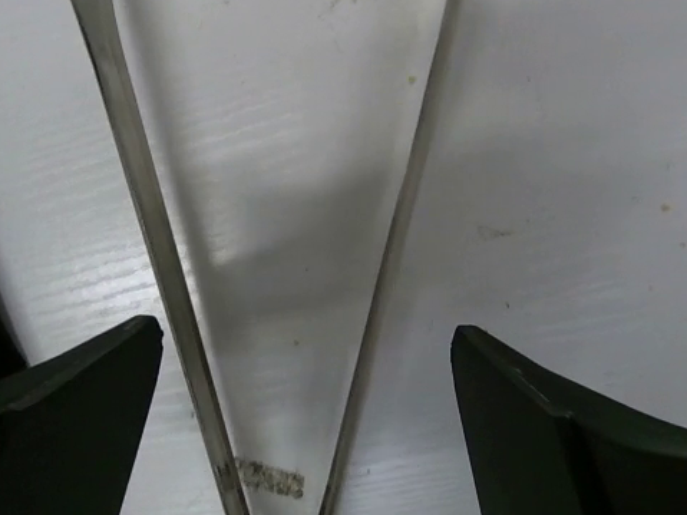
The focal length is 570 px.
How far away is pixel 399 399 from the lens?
18.8cm

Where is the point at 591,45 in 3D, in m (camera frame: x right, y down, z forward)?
(0.074, -0.063, 0.171)

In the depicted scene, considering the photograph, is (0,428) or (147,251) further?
(147,251)

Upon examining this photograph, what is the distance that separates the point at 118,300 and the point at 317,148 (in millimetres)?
84

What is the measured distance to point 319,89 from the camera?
0.576ft

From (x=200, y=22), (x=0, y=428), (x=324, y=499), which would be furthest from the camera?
(x=324, y=499)

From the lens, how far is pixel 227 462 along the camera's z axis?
0.635ft

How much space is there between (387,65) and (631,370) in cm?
12.5

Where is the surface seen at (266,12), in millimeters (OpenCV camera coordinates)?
(-24, -75, 173)

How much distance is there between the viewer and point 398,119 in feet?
0.577

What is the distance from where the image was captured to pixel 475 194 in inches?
7.01

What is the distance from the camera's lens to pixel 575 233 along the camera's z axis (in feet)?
0.586

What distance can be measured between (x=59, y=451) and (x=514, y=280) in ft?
0.451

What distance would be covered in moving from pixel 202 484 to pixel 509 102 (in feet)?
0.536

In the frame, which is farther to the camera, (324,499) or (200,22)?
(324,499)

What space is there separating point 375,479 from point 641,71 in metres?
0.155

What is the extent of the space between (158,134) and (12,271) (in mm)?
70

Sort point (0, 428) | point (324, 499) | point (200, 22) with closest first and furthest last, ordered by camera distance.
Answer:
point (0, 428) → point (200, 22) → point (324, 499)

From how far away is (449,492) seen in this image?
0.192 metres

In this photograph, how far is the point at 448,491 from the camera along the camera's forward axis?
19.2cm

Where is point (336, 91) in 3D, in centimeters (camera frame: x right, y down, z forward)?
(-0.2, -5.1, 17.5)

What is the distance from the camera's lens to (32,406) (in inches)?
3.40

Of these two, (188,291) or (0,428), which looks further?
(188,291)
